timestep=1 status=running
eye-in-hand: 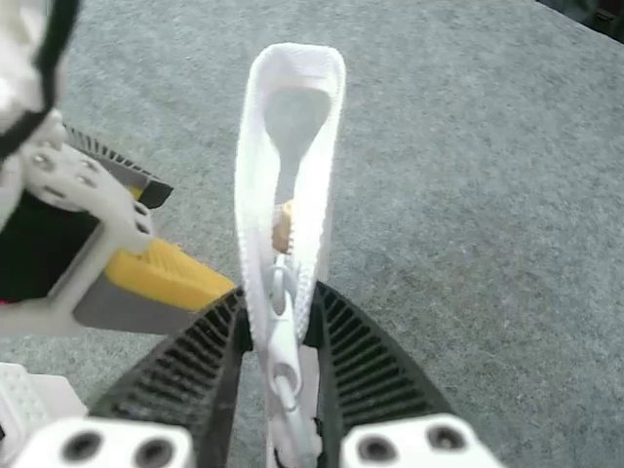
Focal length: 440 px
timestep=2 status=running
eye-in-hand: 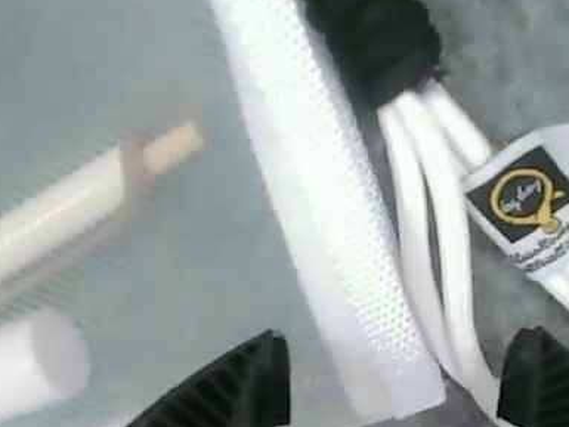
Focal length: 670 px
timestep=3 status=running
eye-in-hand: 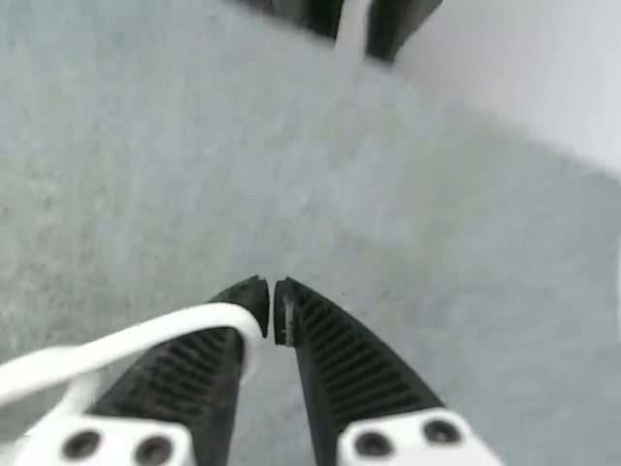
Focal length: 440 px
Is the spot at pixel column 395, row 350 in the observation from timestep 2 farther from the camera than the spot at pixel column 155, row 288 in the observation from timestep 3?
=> no
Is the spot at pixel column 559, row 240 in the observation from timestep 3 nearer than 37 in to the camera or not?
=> yes
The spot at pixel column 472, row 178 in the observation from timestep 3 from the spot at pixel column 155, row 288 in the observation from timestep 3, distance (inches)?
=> 11.4 in
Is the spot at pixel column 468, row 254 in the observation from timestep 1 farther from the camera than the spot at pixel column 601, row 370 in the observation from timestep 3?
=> no
